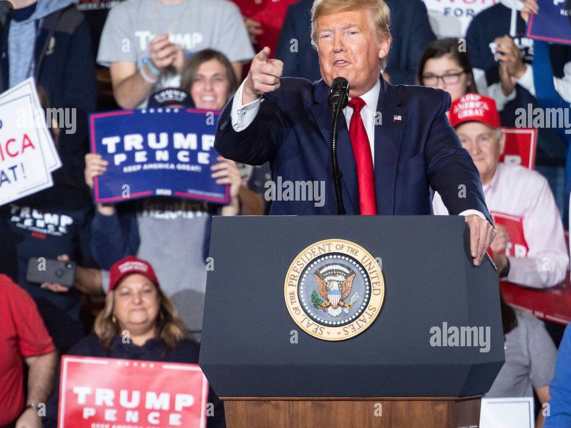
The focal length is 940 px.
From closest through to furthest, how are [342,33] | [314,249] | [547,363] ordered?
[314,249] → [342,33] → [547,363]

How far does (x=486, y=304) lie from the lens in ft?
6.49

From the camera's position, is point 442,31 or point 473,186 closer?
point 473,186

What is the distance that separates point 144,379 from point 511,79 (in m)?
2.37

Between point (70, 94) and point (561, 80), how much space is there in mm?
2506

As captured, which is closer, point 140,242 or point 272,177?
point 272,177

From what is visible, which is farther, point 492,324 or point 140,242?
point 140,242

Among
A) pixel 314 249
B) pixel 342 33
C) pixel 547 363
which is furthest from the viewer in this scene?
pixel 547 363

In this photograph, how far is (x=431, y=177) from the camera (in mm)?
2300

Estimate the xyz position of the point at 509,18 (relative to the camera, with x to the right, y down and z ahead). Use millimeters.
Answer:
(1145, -1000, 4774)

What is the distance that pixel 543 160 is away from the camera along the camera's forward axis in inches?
184

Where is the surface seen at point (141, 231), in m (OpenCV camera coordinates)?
(-0.73, 0.09, 4.75)

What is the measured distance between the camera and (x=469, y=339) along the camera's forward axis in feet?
6.11

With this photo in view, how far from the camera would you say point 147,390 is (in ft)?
15.1

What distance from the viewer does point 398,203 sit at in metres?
2.28

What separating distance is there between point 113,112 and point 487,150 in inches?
74.9

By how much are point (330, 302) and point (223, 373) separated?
0.26 m

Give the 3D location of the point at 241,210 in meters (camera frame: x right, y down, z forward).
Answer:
(-0.22, -0.02, 4.73)

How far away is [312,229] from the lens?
6.31 feet

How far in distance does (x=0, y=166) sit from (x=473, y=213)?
337 centimetres

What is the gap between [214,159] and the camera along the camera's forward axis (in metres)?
4.78

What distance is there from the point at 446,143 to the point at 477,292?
50 centimetres

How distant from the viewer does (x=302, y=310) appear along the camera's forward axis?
1887mm
